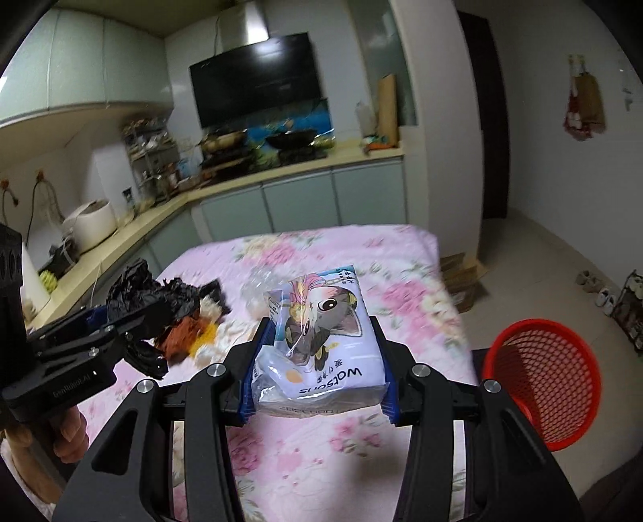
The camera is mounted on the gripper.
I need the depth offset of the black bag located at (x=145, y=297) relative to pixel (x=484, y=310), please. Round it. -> -37 inches
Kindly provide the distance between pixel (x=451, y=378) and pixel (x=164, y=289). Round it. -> 11 inches
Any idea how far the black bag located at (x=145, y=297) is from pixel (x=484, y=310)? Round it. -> 54 inches
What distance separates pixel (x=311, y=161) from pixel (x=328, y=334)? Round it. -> 48 inches
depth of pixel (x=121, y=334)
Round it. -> 4 inches
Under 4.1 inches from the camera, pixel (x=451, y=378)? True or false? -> false
